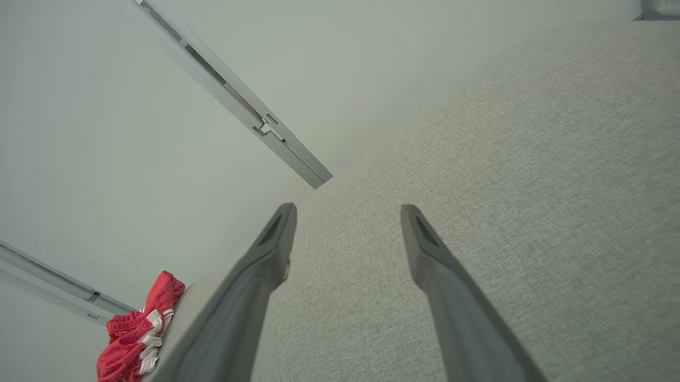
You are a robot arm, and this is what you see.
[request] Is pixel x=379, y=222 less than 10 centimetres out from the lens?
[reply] Nope.
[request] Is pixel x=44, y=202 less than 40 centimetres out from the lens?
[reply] Nope.
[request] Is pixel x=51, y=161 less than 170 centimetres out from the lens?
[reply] Yep.
